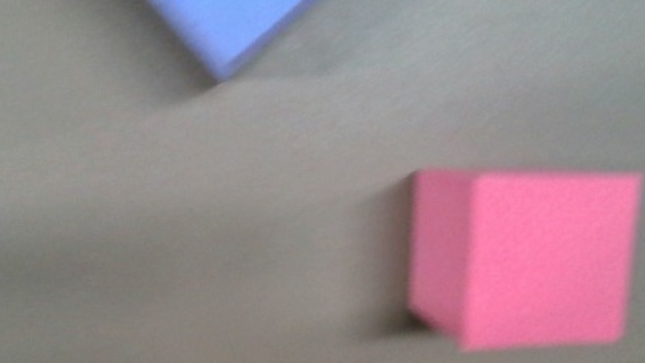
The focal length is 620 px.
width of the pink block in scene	8.0cm
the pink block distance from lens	20.8cm
